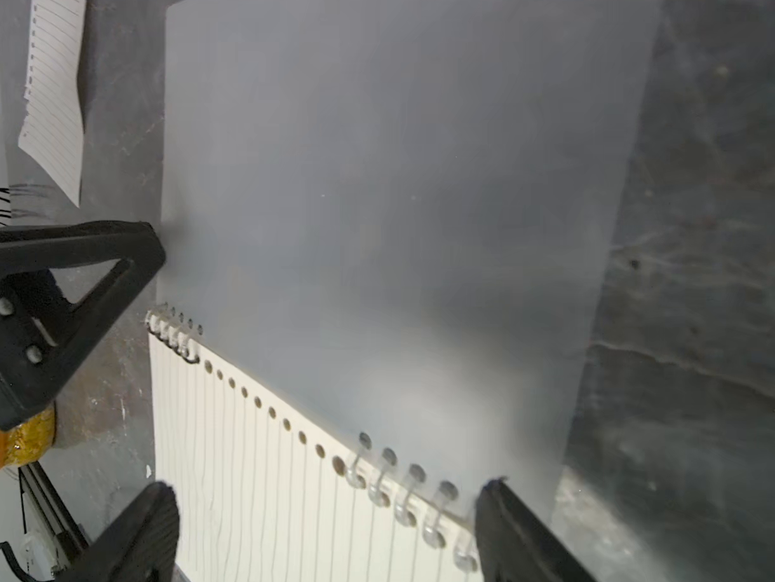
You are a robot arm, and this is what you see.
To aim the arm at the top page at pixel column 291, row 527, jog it 0.015 meters left and 0.083 meters down.
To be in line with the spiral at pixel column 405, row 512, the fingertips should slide 0.024 meters right.
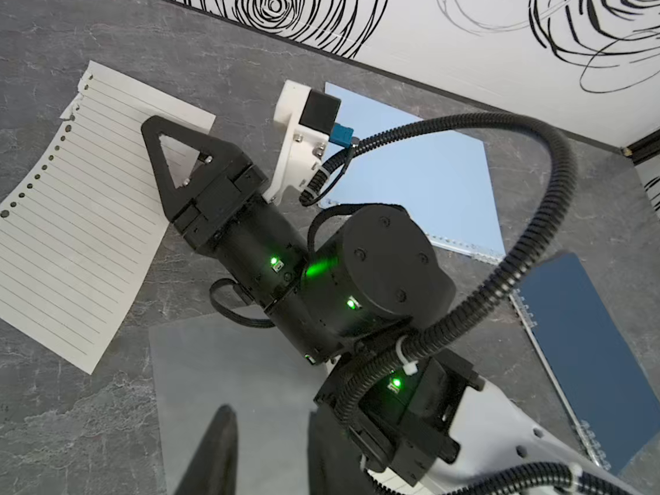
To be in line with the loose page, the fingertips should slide 0.182 meters left.
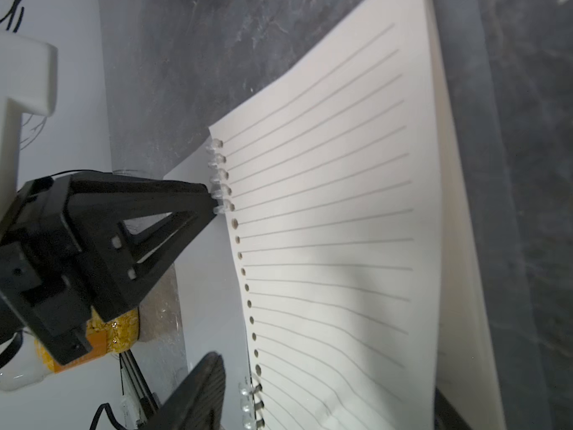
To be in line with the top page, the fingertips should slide 0.009 meters right.
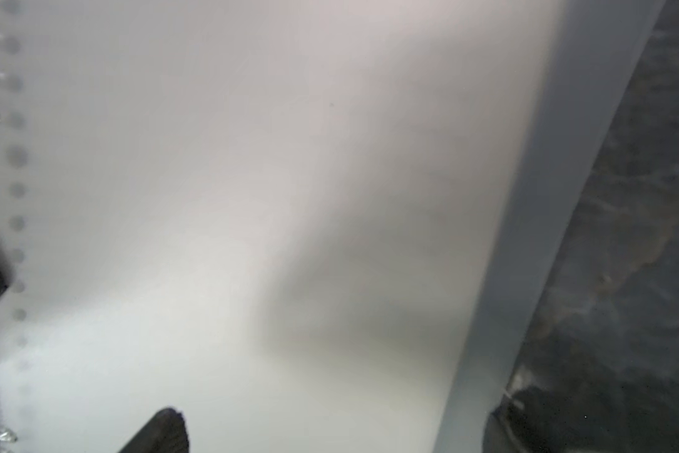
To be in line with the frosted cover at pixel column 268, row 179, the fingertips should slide 0.017 meters left.
